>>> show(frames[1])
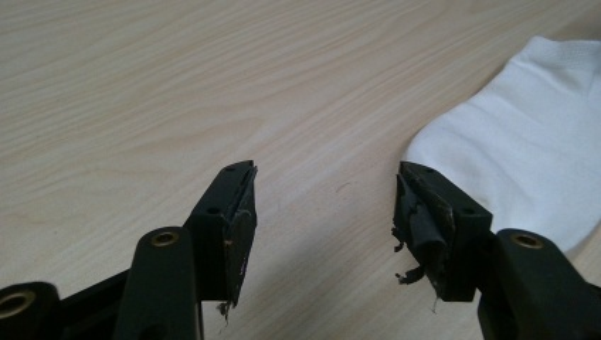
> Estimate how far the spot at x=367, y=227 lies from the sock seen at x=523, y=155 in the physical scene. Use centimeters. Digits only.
9.7
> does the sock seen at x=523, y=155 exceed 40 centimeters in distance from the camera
no
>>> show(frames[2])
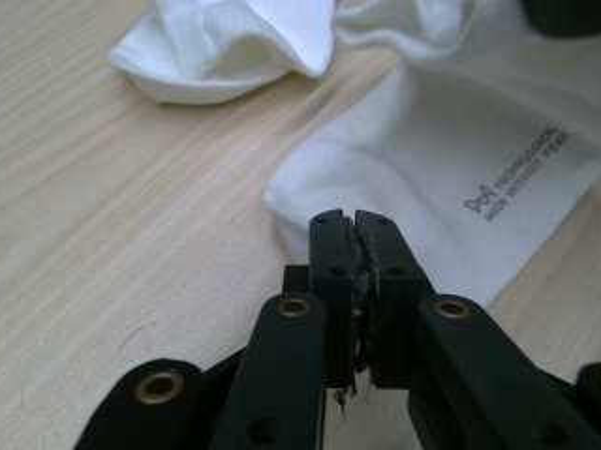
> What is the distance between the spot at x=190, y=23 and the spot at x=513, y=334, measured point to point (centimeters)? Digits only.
15.3
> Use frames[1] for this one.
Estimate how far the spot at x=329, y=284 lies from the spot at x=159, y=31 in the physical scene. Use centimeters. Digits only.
20.5
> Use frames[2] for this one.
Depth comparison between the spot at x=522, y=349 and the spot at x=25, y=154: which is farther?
spot at x=25, y=154
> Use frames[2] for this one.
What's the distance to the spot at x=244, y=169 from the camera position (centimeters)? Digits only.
14.7
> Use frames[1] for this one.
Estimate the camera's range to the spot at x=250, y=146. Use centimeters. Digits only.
16.2
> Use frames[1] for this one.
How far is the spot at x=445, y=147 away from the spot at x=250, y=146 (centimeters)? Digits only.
10.2
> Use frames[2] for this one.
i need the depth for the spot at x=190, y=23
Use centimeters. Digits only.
15.5
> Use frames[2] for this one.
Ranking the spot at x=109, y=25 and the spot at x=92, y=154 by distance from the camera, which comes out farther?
spot at x=109, y=25
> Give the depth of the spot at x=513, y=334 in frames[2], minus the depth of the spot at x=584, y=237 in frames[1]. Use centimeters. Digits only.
-2.9
